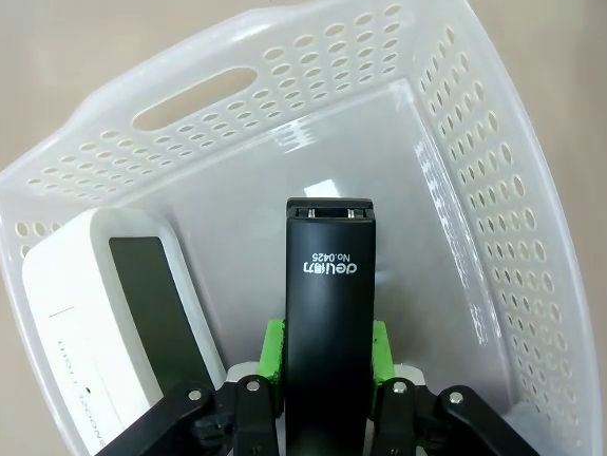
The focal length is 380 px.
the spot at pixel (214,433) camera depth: 9.2 centimeters.
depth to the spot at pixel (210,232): 19.5 centimeters.
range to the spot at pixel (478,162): 14.4 centimeters.
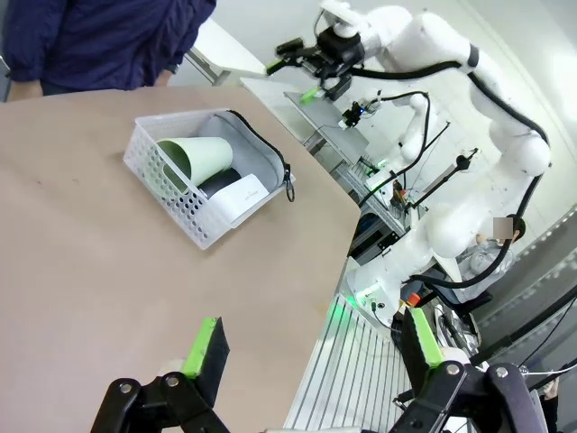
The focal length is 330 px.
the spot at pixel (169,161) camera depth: 41.5 centimeters.
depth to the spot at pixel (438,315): 105.6 centimeters.
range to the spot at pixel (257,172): 61.9 centimeters.
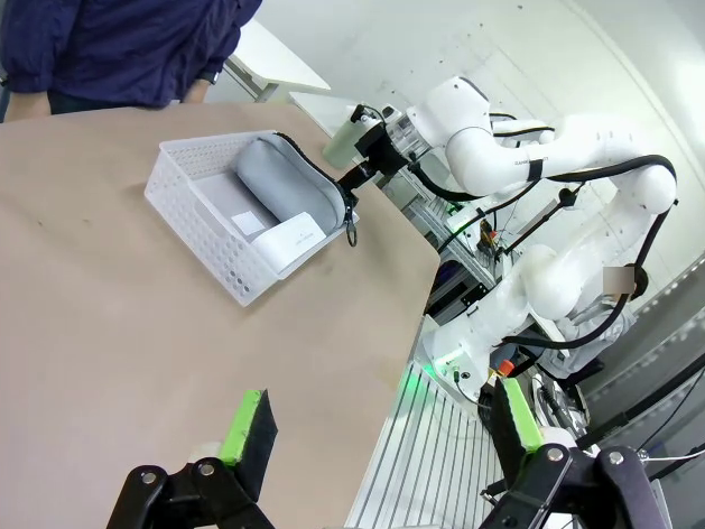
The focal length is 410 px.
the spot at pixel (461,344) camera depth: 91.8 centimeters.
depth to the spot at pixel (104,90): 50.5 centimeters.
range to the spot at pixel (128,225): 41.2 centimeters.
